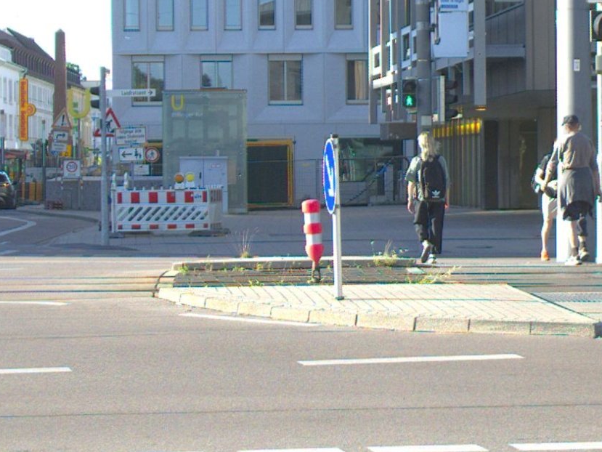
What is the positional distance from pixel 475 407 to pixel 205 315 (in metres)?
6.15

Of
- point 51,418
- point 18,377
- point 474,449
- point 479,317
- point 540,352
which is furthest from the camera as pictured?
point 479,317

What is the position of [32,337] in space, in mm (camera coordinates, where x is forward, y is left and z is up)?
(18037, 1945, -802)

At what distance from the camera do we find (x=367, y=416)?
535 inches

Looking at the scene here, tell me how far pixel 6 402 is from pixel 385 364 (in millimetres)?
2892

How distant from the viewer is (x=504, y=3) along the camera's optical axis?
2202 inches

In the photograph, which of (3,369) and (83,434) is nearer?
(83,434)

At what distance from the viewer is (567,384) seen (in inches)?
589

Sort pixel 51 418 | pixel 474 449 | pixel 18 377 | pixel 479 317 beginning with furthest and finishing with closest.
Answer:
pixel 479 317
pixel 18 377
pixel 51 418
pixel 474 449

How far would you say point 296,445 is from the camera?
12.3 metres

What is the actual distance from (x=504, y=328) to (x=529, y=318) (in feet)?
0.69

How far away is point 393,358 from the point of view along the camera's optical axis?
16.4m

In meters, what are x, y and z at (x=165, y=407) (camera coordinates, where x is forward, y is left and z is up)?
(13.86, 0.76, -1.00)

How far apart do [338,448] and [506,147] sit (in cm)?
6722

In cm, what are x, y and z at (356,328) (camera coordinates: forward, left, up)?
(1871, -42, -76)

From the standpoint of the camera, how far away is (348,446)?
40.5 ft

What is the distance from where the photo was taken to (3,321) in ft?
63.4

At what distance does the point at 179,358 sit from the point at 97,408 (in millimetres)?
2568

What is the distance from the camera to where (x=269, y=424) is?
13.1 metres

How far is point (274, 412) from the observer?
1381cm

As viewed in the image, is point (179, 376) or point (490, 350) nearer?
point (179, 376)

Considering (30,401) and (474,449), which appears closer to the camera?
(474,449)

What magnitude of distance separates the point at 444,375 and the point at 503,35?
40961 millimetres
